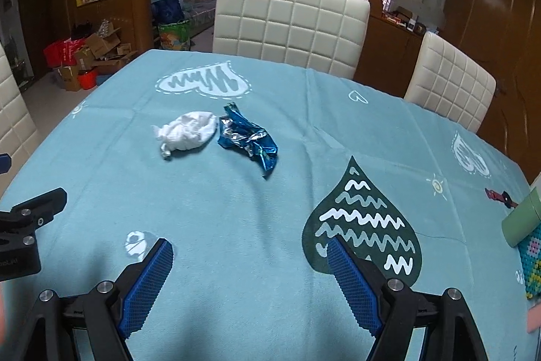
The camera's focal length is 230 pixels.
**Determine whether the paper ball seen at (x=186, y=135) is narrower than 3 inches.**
Yes.

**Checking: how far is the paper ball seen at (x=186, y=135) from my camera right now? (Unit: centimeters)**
24.1 centimeters.

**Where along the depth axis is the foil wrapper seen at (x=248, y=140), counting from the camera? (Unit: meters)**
0.246 meters.

